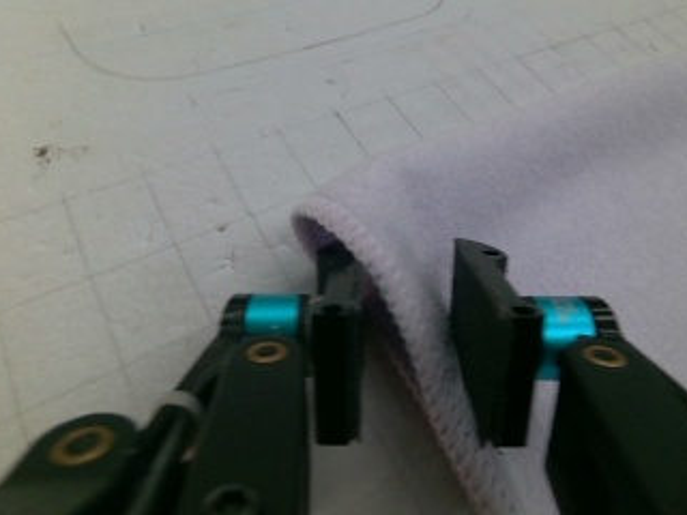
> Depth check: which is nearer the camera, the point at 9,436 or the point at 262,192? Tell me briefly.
The point at 9,436 is the nearer one.
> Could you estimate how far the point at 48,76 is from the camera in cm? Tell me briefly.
14.0 cm, roughly.
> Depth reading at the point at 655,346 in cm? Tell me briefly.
Looks like 10.0 cm.
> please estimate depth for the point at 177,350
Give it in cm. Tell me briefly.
The depth is 10.2 cm.
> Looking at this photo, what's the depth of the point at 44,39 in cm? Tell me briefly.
It's roughly 14.7 cm from the lens.
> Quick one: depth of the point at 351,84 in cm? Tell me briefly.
15.3 cm.
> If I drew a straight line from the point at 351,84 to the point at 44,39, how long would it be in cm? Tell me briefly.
Roughly 9.6 cm in a straight line.
